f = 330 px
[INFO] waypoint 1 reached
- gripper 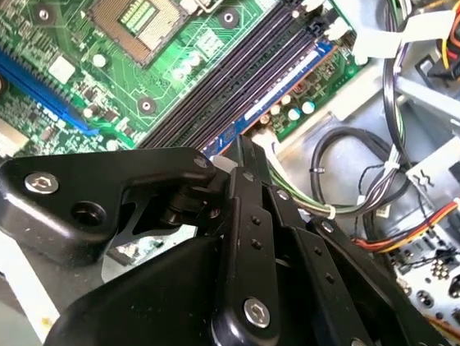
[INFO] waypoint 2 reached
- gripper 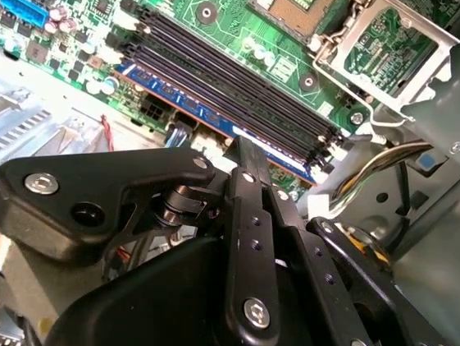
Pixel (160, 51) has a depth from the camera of 189 mm.
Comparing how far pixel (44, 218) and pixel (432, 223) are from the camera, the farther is pixel (432, 223).
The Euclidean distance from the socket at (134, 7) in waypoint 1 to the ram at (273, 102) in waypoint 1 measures 96 mm.
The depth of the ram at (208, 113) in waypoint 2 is 191 mm.
